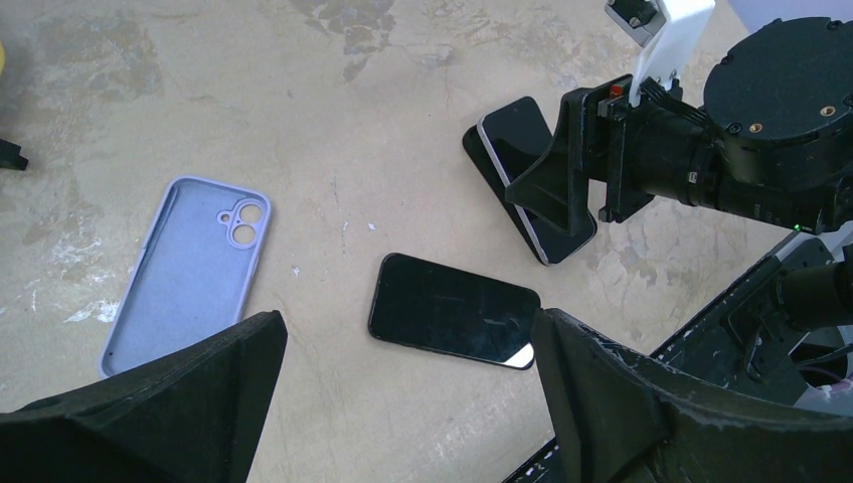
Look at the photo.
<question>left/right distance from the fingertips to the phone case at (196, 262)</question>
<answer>16.3 cm left</answer>
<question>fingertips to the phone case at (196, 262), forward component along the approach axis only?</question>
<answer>12.0 cm</answer>
